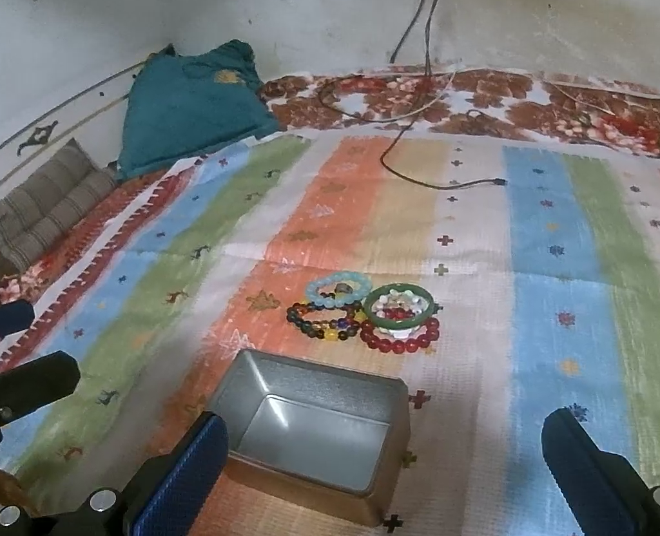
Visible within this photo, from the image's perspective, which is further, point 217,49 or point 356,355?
point 217,49

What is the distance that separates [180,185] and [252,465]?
2.176ft

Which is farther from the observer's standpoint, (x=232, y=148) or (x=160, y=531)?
(x=232, y=148)

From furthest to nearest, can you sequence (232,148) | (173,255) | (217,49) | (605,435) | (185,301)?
(217,49)
(232,148)
(173,255)
(185,301)
(605,435)

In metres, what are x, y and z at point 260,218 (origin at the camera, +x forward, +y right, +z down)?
(0.602, -0.107, -0.076)

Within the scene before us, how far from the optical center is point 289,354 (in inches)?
15.36

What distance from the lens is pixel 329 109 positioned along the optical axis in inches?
37.28

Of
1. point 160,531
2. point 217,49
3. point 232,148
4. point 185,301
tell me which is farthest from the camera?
point 217,49

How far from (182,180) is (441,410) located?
0.691m

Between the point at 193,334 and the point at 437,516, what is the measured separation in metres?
0.318

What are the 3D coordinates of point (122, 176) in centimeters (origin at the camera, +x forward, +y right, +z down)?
(85.7, -50.9, -22.9)

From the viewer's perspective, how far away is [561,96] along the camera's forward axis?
787mm

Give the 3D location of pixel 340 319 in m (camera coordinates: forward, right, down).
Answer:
(0.411, 0.011, 0.053)

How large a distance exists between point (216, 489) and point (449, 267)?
34.1cm

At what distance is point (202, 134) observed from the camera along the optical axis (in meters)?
0.886

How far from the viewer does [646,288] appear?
0.361 metres

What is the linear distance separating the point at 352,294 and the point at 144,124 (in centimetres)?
83.5

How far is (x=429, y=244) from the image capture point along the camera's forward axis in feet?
1.601

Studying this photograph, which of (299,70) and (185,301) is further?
(299,70)

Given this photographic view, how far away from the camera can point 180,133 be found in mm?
891

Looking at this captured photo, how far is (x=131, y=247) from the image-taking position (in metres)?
0.619

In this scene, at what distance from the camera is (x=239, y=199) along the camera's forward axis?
0.667 m

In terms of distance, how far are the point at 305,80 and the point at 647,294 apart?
103.7cm
